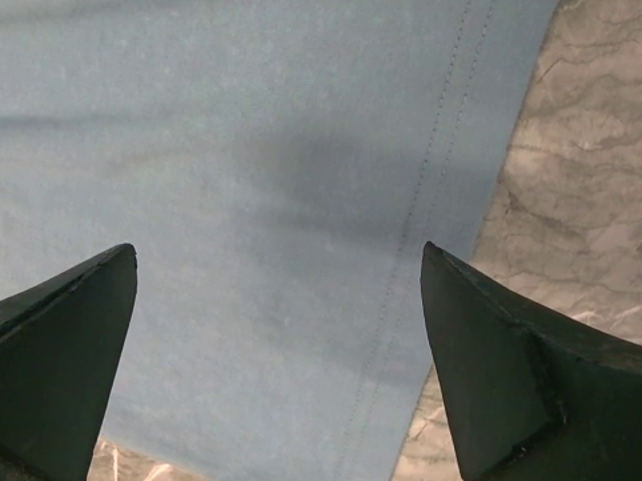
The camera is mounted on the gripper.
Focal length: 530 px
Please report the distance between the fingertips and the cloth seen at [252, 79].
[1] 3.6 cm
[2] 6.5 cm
[2] 6.5 cm

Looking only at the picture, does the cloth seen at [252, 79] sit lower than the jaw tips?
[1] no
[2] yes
[1] no

